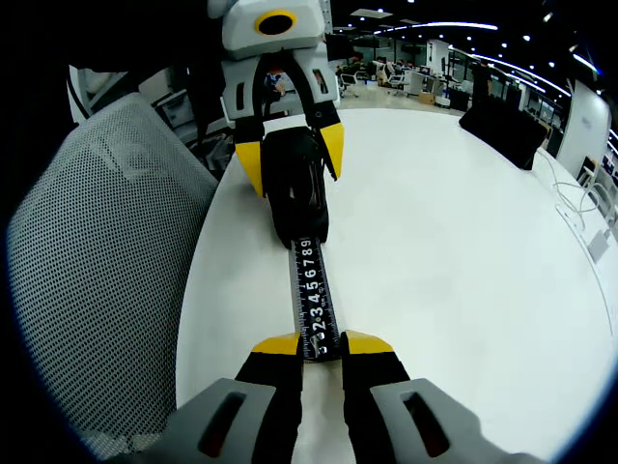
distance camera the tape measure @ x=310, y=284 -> 5.7 inches
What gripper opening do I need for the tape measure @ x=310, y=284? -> 1.0 inches
